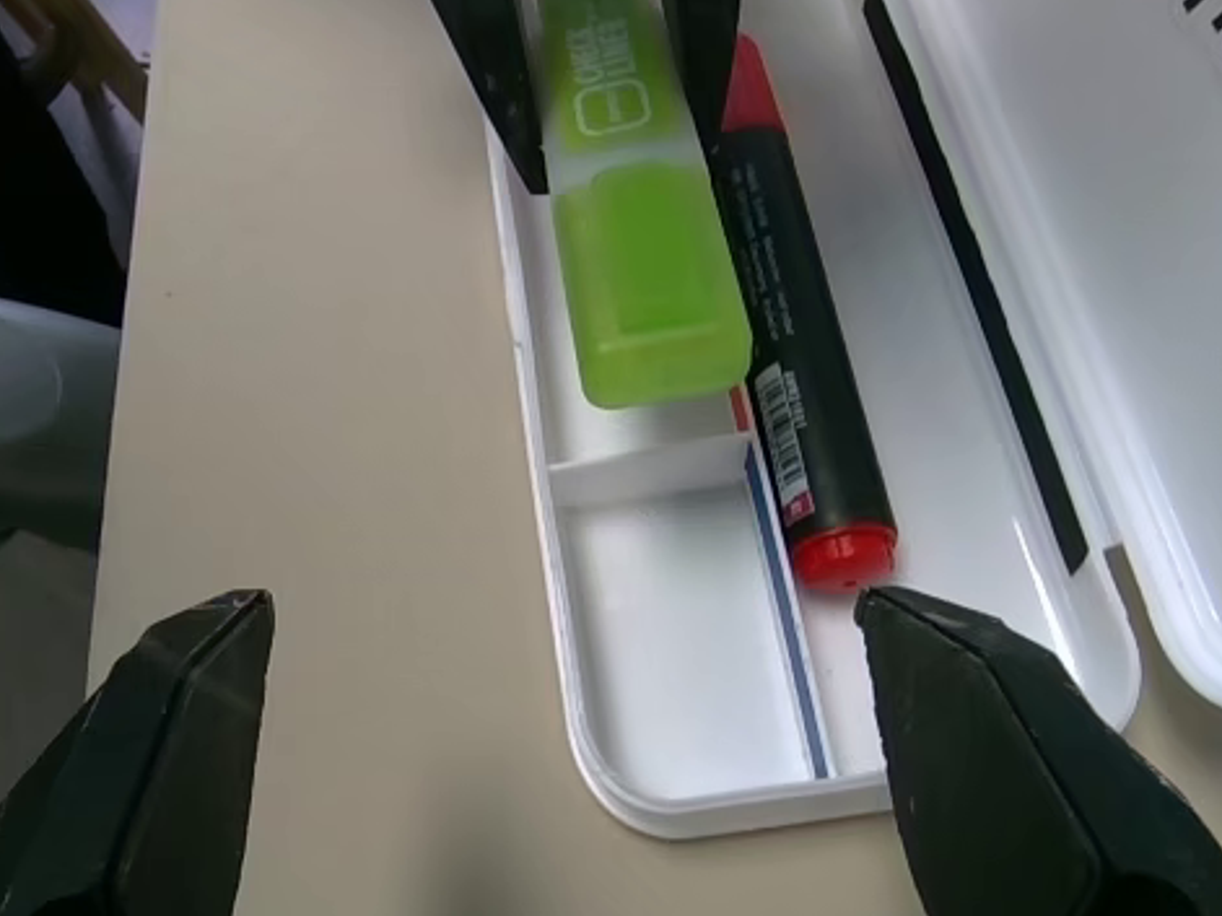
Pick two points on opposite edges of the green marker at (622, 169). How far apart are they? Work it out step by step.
Real span ≈ 2.4 cm
Edge pixels: (551, 182), (702, 155)
Span in pixels = √((702 − 551)² + (182 − 155)²) = 153 px
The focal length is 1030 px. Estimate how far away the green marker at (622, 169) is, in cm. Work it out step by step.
Depth = focal length × real span / span in pixels = 1030 × 2.4 / 153 = 16.2 cm
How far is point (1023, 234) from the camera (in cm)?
18.0
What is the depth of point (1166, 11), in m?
0.150
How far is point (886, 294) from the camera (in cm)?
19.2
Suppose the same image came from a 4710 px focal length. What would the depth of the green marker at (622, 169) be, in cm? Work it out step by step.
Depth = focal length × real span / span in pixels = 4710 × 2.4 / 153 = 73.9 cm
